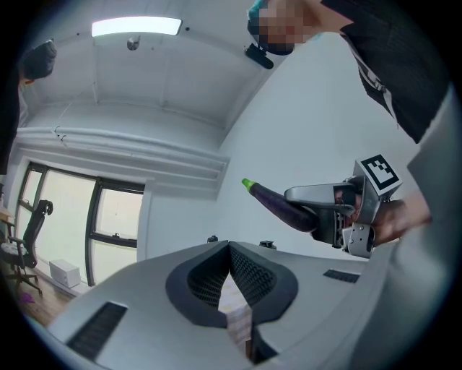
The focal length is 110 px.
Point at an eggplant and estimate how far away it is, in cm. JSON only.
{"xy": [277, 205], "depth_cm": 16.7}
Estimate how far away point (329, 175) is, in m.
0.41
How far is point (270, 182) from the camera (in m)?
0.76
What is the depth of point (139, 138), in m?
0.90
